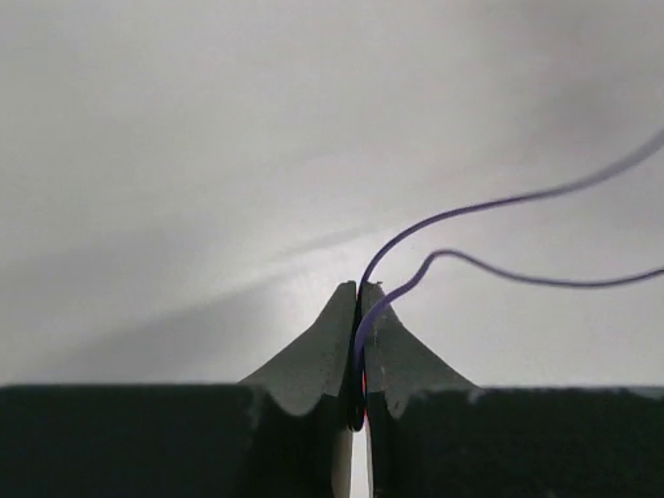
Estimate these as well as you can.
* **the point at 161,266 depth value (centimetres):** 23
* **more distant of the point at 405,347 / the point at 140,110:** point at 140,110
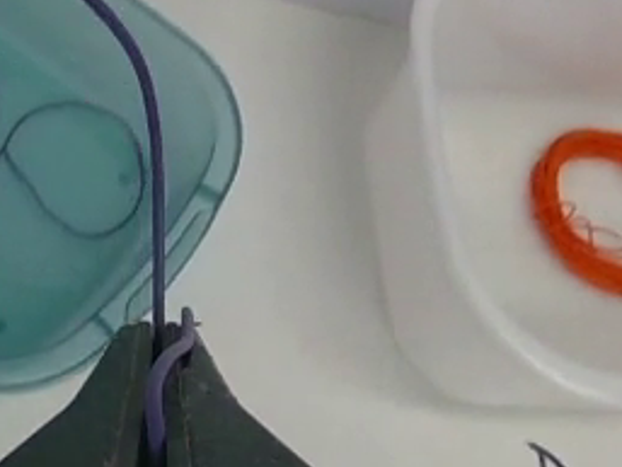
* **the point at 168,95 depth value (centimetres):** 58
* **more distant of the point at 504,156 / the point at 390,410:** point at 504,156
